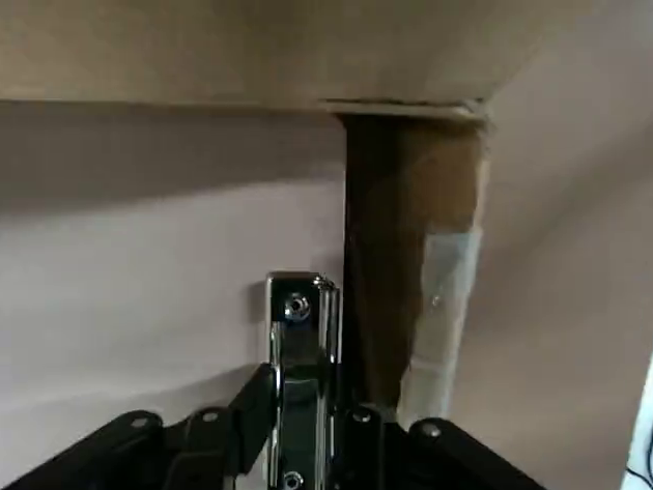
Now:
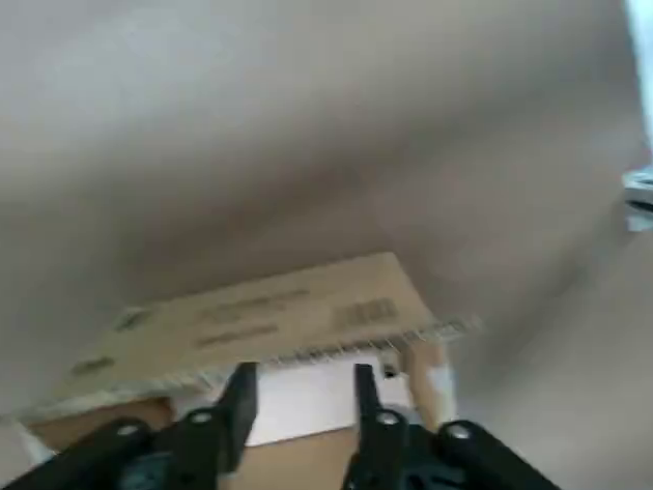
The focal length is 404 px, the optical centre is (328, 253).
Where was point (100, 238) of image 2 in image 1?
out of view
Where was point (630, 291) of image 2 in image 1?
[628, 238]
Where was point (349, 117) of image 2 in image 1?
out of view
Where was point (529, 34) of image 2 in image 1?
out of view
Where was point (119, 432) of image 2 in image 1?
on the gripper
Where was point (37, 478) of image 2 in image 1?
on the gripper
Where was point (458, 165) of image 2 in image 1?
out of view
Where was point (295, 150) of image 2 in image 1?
out of view
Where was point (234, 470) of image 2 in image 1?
on the gripper
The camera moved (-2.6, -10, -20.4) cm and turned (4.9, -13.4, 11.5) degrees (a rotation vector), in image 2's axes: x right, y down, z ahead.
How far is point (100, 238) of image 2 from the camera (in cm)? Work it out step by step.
Same point in image 1: out of view, so can't triangulate
Depth by eye ≈ 47.9 cm
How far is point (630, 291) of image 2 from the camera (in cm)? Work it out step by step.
Same point in image 1: (628, 238)
Lens distortion: small
Corrected for the turn = (628, 238) rotated by (-4.9, 13.4, -11.5) degrees = (797, 188)
Shift in x = 797 − 630 = 167 px
Pixels from centre = 797 − 328 = 469 px
Depth = (focal length × move right − pixels from centre × move ahead) ÷ shift = (404 × (-2.6) − 469 × (-20.4)) ÷ 167 = (-1050.4 − (-9567.6)) ÷ 167 = 8517.2 ÷ 167 = 51.0 cm
